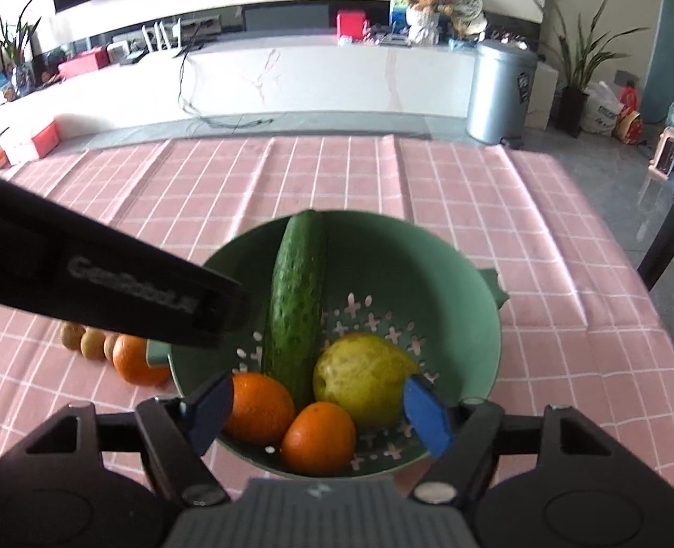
<question>Can you tell how far the green colander at (432, 268) is from the camera? Use a full sentence.</question>
<answer>The green colander at (432, 268) lies at roughly 10.9 inches from the camera.</answer>
<question>I need to know if the cucumber at (298, 300) is closer than 5 inches to the camera. (yes/no)</question>
<answer>no</answer>
<question>The point at (412, 109) and the yellow pear at (361, 380): which one is nearer to the camera? Use a full sentence.</question>
<answer>Comparing the point at (412, 109) with the yellow pear at (361, 380), the nearer to the camera is the yellow pear at (361, 380).</answer>
<question>Distance of the point at (218, 223) from the lens? Use a full sentence.</question>
<answer>Seen from the camera, the point at (218, 223) lies at a depth of 16.1 inches.</answer>
<question>Quick one: depth of the point at (334, 397)? Use a full sentence.</question>
<answer>The z-distance from the camera to the point at (334, 397) is 8.6 inches.</answer>
<question>What distance separates the point at (294, 42) from the camera? Use a full sentence.</question>
<answer>From the viewpoint of this photo, the point at (294, 42) is 57.9 inches away.</answer>
<question>Length of the straight line joining the cucumber at (298, 300) and the green colander at (432, 268)? Use a full sentence.</question>
<answer>The green colander at (432, 268) lies at a distance from the cucumber at (298, 300) of about 3.9 inches.</answer>
